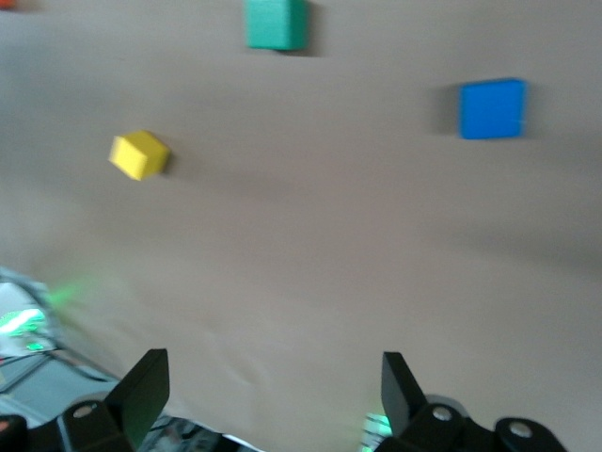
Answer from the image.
Compute the distance along the gripper's forward axis from the finger tips to the blue block at x=492, y=104. In centimeters, please. Round it.
Answer: 18
Which one, up or down in the camera frame, makes the tool point straight at the green cube at x=277, y=23?
Answer: up
For alignment with the blue block at x=492, y=104, how should the TCP move across and up or down in its own frame? In centimeters, please. Round it. Use signs: + is right and down.
Answer: 18, -15
